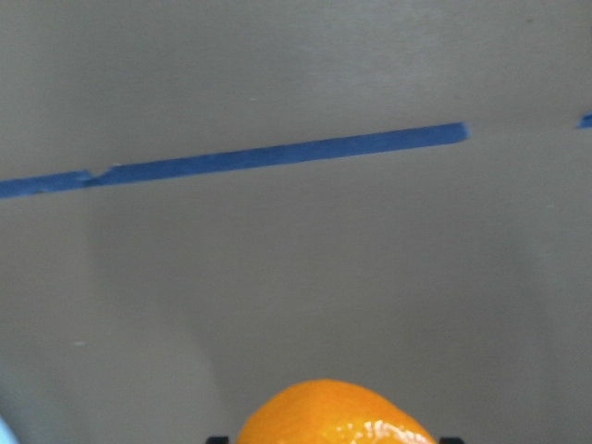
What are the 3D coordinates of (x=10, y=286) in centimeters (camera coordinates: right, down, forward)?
(-14.8, 3.4, 22.1)

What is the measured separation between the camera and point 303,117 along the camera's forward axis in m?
0.22

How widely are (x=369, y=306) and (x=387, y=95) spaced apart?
107 mm

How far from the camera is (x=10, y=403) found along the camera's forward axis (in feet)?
0.71

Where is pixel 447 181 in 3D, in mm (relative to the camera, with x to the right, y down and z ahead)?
(75, -19, 212)

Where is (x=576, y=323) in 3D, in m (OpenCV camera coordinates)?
(0.138, 0.051, 0.210)

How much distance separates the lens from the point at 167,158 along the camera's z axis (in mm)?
219

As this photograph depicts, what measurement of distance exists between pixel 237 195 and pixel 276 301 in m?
0.06

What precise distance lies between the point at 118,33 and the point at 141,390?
0.601 ft

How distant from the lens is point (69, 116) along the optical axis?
8.70 inches

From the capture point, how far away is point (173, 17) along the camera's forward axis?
22.0 centimetres

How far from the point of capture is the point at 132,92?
219mm

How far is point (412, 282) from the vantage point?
0.21 meters

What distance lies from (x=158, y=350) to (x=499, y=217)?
0.597ft

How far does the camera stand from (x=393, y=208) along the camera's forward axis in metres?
0.21

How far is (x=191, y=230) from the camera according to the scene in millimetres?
216

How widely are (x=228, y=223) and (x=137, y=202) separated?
4.9cm

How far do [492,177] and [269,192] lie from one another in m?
0.11
